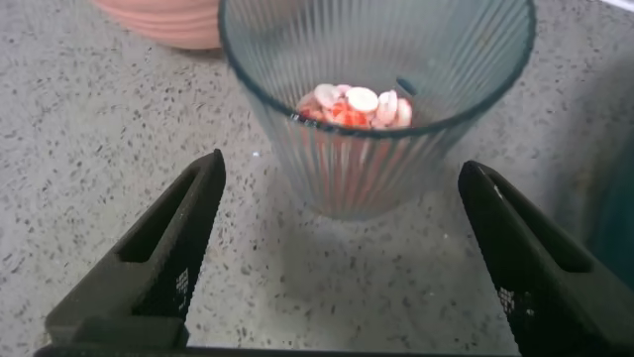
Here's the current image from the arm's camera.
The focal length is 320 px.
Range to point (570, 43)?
I'd say 0.208 metres.
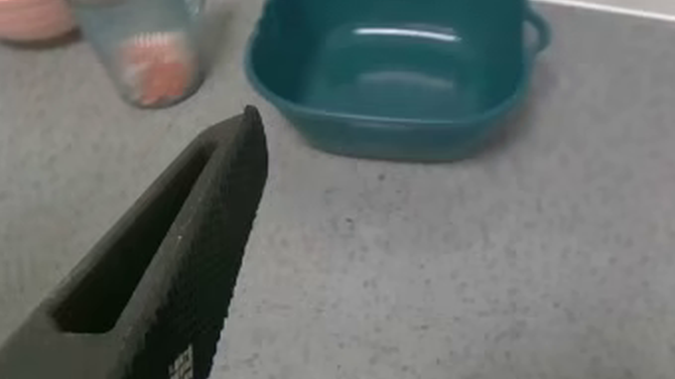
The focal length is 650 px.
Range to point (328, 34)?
I'd say 0.581 metres.
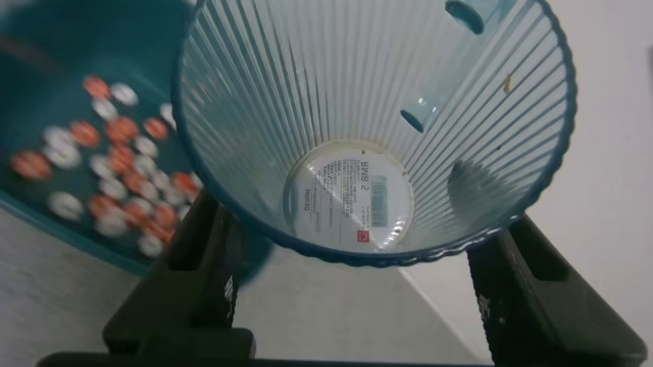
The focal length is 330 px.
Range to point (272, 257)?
I'd say 0.358 metres.
